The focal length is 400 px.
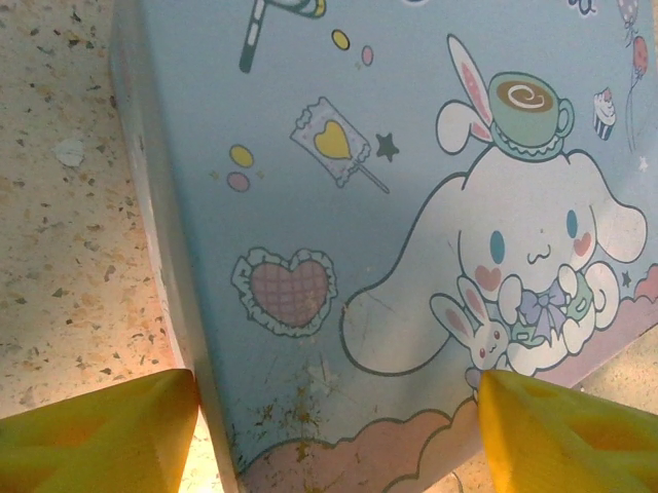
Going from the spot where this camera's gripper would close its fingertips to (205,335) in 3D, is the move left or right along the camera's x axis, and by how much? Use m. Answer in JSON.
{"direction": "left", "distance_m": 0.023}

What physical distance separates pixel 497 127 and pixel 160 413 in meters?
0.103

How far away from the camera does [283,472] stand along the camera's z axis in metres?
0.076

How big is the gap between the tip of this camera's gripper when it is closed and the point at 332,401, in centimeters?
1.3

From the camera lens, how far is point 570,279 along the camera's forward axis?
119 millimetres

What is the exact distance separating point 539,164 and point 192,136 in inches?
3.70

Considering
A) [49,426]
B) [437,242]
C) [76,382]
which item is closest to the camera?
[49,426]

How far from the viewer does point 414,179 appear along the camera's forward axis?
0.091 meters

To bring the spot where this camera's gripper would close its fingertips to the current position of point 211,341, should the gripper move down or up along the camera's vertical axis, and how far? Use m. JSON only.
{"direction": "up", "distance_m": 0.017}

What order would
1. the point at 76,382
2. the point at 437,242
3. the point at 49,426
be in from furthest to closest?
the point at 76,382 > the point at 437,242 > the point at 49,426

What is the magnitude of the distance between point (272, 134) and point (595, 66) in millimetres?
112

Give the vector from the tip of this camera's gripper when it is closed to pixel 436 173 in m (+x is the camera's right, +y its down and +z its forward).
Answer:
(0.024, -0.051, 0.001)

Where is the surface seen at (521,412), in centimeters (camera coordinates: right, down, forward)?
(3.5, 3.0, 7.3)

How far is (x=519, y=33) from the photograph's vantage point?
10.8 cm

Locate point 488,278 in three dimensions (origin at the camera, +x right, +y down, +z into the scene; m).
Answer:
(0.041, 0.008, 0.103)

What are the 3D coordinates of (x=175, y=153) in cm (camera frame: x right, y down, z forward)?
(-2.6, -1.6, 6.8)

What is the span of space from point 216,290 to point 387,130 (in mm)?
50

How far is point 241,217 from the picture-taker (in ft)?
0.239

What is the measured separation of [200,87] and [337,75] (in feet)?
0.093

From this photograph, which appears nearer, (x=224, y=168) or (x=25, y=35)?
(x=224, y=168)

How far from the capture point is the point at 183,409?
0.087 metres

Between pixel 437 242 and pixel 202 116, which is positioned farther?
pixel 437 242

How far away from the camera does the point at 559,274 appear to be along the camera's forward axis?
0.117 meters

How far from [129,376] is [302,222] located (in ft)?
0.275

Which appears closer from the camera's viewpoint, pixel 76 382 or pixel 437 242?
pixel 437 242

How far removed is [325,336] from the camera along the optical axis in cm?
8.0

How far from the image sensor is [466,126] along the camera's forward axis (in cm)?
9.9
